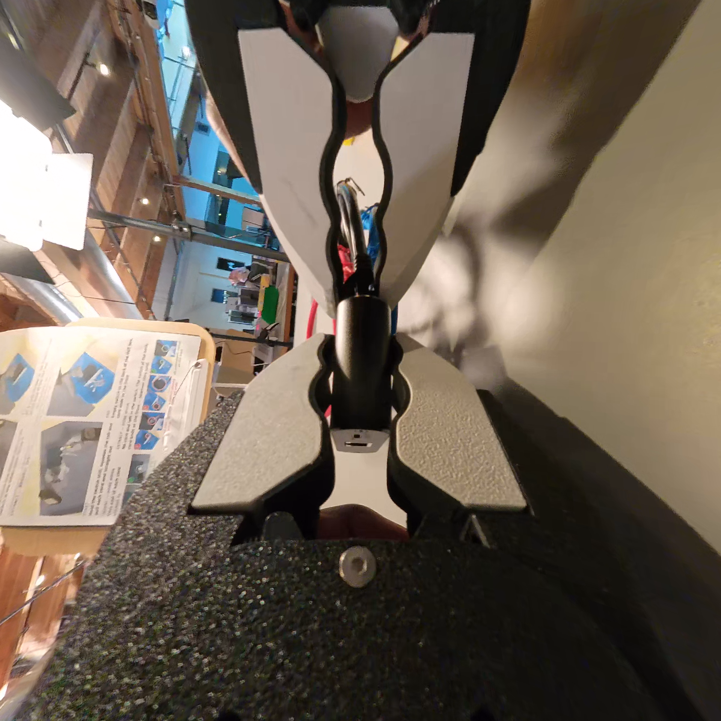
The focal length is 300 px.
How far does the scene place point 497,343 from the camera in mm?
130

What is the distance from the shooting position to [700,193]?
0.076 metres

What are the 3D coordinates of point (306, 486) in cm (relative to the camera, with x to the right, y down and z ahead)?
(-1.2, 2.9, 6.9)

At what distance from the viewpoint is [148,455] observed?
44.9 centimetres

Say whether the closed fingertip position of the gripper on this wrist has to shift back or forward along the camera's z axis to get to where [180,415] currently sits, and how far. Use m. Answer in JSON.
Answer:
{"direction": "forward", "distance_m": 0.327}

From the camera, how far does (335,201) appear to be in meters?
0.115

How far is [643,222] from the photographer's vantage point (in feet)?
0.283

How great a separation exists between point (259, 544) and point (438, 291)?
15.6cm

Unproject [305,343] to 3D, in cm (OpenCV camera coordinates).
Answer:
(-2.1, -0.6, 11.6)

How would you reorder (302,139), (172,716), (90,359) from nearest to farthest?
1. (172,716)
2. (302,139)
3. (90,359)

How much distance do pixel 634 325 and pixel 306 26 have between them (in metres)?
0.129

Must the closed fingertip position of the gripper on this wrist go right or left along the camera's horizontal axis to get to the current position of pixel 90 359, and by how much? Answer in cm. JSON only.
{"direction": "left", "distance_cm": 41.4}

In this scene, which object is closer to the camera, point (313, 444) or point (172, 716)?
point (172, 716)

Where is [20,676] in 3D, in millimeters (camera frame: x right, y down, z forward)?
(-4456, 4146, 3964)

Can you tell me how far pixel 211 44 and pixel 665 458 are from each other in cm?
16.5

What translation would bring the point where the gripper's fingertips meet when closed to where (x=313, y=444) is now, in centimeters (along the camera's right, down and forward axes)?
(-1.1, 3.1, -6.8)

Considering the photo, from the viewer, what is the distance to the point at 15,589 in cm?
370.8

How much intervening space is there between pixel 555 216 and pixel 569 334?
0.149 feet

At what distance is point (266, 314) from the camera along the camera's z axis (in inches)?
88.74

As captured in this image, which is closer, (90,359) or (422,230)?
(422,230)

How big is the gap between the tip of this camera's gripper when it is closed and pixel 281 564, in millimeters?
104

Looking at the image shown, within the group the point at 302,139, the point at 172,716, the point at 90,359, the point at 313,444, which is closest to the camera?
the point at 172,716

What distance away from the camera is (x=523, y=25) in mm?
84

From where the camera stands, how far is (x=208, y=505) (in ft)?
0.204

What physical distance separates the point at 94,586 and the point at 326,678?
42 millimetres

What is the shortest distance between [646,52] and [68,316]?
4.432 m

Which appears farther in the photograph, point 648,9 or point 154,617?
point 648,9
